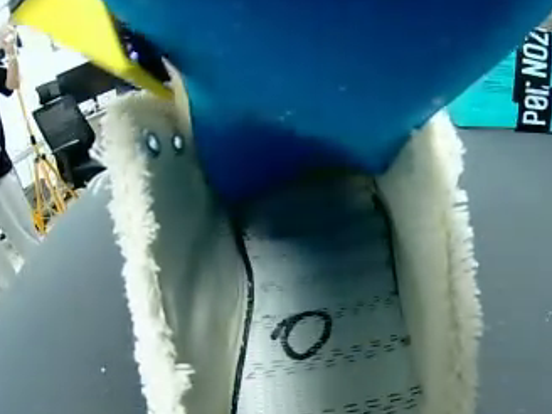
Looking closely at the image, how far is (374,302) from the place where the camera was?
0.130 metres

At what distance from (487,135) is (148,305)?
15.96 inches

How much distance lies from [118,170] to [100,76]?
3.233m

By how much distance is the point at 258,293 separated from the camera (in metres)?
0.147

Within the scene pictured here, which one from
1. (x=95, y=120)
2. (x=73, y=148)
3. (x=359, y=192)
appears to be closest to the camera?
(x=359, y=192)

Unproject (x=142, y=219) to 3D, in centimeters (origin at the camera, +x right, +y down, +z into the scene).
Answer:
(-3.5, 0.2, 8.8)

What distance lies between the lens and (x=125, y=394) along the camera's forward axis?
12.6 cm

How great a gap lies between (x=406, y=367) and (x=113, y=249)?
0.223m

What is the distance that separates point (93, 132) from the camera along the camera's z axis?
2402mm

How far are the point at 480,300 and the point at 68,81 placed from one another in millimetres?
3118

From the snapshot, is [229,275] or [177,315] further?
[229,275]

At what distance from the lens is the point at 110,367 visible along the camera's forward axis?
141mm

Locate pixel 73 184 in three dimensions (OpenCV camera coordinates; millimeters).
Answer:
(-1505, -252, 2339)

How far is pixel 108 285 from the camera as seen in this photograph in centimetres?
20.5

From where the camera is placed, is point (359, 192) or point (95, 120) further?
point (95, 120)

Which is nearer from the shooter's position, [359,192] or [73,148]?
[359,192]

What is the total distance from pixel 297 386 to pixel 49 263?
0.255 m

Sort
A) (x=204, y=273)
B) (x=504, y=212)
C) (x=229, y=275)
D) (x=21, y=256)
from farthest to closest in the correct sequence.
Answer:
1. (x=21, y=256)
2. (x=504, y=212)
3. (x=229, y=275)
4. (x=204, y=273)

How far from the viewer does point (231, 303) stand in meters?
0.130

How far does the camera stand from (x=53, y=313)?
0.628 ft

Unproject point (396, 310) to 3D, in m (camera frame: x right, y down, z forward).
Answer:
(0.045, 0.038, 0.124)

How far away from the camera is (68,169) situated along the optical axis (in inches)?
87.75

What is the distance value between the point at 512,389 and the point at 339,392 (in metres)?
0.066
